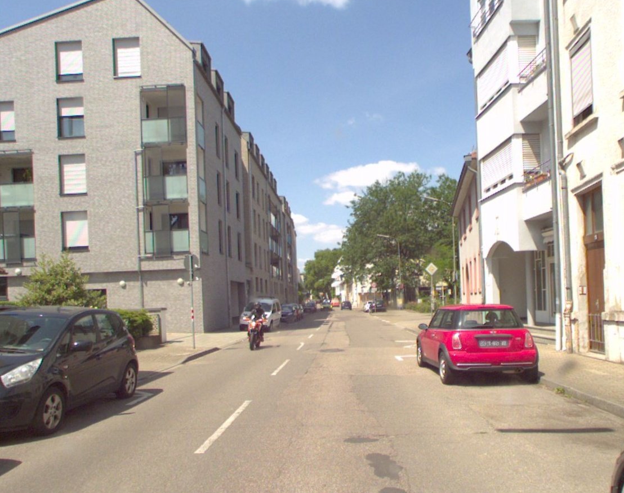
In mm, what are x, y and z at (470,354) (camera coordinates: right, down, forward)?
(2749, 1867, 9288)

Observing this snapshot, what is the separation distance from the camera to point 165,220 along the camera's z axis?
2790 cm

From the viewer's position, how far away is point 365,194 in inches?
2764

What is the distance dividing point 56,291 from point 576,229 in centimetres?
1693

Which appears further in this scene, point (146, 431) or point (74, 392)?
point (74, 392)

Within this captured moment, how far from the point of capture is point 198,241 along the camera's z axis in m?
27.8

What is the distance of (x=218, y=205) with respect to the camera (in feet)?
108

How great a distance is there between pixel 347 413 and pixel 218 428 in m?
1.74

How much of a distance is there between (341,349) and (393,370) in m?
5.45

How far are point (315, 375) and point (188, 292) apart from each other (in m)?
18.0

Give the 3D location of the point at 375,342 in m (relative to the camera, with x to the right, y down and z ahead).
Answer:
(2.31, 3.45, 19.47)

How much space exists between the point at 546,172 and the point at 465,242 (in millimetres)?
16375

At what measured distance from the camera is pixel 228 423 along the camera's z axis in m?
7.02

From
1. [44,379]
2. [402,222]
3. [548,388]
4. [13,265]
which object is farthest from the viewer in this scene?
[402,222]

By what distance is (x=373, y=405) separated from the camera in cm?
777

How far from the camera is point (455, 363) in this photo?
9.35 metres

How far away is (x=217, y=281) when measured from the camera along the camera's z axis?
31260mm

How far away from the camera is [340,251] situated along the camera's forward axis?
70.2 m

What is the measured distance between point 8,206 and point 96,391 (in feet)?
79.1

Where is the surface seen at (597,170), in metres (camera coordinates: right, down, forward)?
(5.87, -1.51, 11.36)

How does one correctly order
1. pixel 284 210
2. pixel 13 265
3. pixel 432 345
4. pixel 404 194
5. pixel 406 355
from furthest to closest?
1. pixel 284 210
2. pixel 404 194
3. pixel 13 265
4. pixel 406 355
5. pixel 432 345

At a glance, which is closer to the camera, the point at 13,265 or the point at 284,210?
the point at 13,265
